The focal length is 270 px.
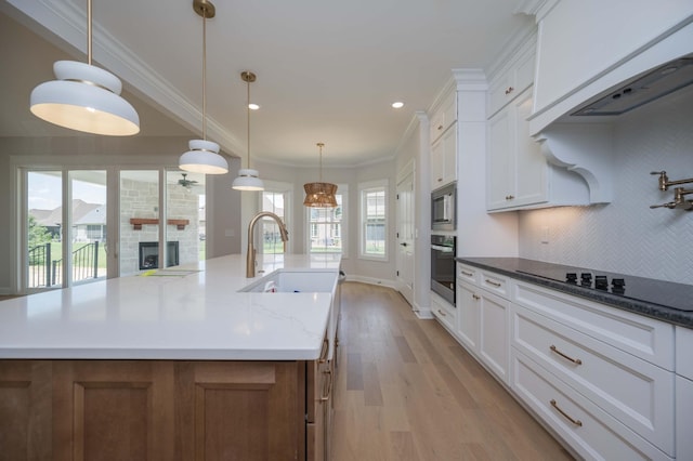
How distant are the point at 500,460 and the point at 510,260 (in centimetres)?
155

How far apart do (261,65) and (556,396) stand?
3237 millimetres

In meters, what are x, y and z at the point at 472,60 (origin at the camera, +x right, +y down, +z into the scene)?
(1.14, -1.54, 2.46)

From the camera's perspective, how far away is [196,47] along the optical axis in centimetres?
226

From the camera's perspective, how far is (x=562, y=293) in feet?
4.55

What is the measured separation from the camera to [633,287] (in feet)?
4.13

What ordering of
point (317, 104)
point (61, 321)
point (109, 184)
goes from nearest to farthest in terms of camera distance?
point (61, 321)
point (317, 104)
point (109, 184)

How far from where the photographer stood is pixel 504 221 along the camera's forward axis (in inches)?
104

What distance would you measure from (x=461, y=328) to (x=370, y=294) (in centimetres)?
245

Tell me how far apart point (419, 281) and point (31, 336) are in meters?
3.45

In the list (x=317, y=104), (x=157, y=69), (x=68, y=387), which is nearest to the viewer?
(x=68, y=387)

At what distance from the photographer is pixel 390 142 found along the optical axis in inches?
185

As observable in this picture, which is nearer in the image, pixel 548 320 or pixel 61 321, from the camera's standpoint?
pixel 61 321

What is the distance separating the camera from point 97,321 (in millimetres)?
802

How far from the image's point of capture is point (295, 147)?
497 centimetres

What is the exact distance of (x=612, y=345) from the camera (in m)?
1.13

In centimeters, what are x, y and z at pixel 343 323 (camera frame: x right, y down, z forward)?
(-3, 116, 341)

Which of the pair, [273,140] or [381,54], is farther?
[273,140]

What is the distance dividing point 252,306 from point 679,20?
184 cm

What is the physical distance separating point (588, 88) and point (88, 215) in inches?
245

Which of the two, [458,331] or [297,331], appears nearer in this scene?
[297,331]

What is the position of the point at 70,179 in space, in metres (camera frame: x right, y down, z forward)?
(-4.53, -0.85, 4.49)

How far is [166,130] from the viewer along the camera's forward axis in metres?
4.11
